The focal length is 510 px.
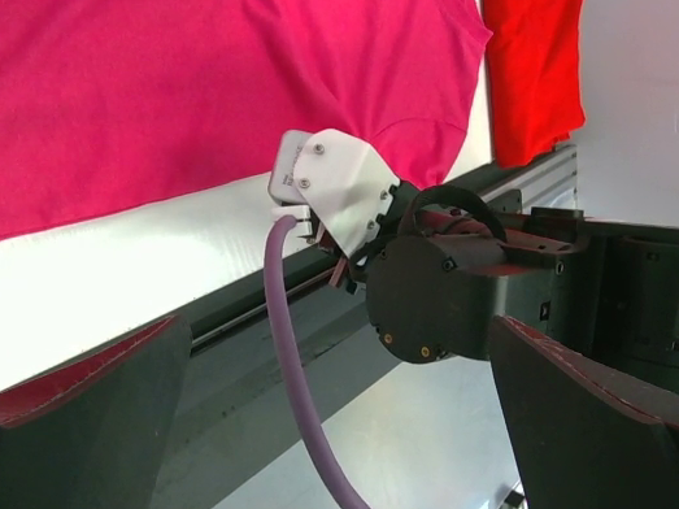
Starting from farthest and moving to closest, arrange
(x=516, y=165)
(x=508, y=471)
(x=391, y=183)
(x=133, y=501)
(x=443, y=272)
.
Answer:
1. (x=508, y=471)
2. (x=516, y=165)
3. (x=391, y=183)
4. (x=443, y=272)
5. (x=133, y=501)

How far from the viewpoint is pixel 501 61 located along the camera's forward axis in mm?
584

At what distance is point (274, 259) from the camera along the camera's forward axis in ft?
0.761

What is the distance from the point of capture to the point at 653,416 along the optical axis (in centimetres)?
7.5

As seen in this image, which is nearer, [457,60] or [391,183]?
[391,183]

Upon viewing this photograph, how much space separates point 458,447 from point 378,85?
0.478m

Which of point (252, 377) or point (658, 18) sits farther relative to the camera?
point (658, 18)

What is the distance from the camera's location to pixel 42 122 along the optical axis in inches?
11.09

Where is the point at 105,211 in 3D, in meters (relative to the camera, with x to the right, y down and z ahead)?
(-0.144, -0.027, 0.313)

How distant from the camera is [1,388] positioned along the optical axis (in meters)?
0.288

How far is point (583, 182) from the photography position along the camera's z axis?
836 mm

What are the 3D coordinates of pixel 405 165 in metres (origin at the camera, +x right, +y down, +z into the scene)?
(0.065, -0.087, 0.503)

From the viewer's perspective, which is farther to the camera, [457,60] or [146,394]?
[457,60]

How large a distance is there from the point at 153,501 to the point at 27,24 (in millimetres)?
314

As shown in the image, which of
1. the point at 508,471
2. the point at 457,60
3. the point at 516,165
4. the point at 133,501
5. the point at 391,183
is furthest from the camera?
the point at 508,471

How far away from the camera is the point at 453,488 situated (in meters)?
0.678

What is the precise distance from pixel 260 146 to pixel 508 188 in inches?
15.71

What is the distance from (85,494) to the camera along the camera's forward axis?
90mm

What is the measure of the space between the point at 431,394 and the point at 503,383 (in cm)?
49.3

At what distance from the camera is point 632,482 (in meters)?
0.075

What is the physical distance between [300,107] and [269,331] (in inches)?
7.18

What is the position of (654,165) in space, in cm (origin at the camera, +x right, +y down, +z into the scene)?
(47.0, -13.3, 75.4)

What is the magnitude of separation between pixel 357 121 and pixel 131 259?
0.226 metres
